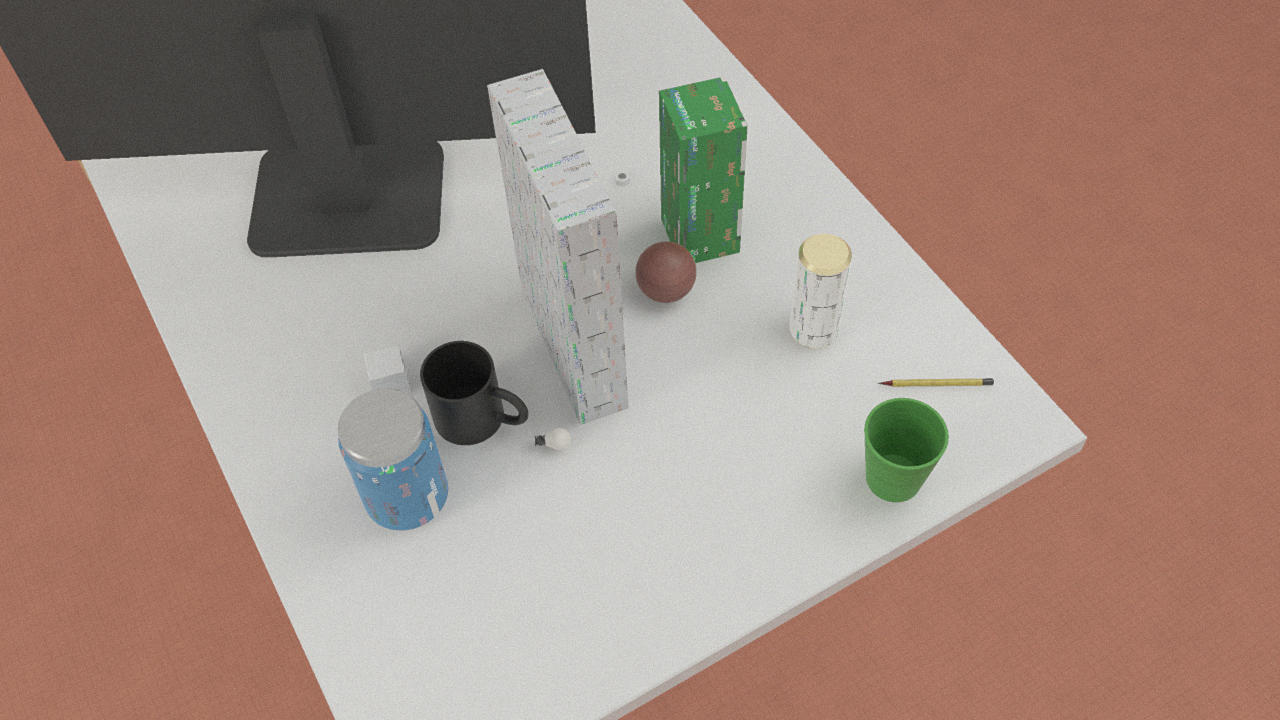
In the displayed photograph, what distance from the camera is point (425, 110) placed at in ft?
4.536

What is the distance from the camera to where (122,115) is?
1368 mm

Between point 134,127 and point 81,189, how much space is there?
126.7 centimetres

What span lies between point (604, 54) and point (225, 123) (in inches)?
19.34

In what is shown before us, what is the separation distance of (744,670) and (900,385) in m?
0.753

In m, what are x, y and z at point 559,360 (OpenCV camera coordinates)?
(-0.082, 0.001, 1.303)

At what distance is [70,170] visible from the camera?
2.548 m

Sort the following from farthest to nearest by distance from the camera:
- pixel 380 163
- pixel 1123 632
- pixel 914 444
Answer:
1. pixel 1123 632
2. pixel 380 163
3. pixel 914 444

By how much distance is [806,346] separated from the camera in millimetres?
1355

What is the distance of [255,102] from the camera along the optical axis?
1361 millimetres

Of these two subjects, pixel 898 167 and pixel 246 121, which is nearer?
pixel 246 121

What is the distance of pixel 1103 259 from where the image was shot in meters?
2.352

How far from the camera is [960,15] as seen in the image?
107.86 inches

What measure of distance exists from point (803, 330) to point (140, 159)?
832mm

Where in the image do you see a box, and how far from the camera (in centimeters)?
[702,167], 130.3 centimeters

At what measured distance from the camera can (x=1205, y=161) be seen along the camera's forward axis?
8.146 ft

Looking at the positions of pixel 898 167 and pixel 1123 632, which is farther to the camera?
pixel 898 167

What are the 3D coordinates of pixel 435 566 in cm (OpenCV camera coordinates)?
(-19.7, 19.9, 122.6)
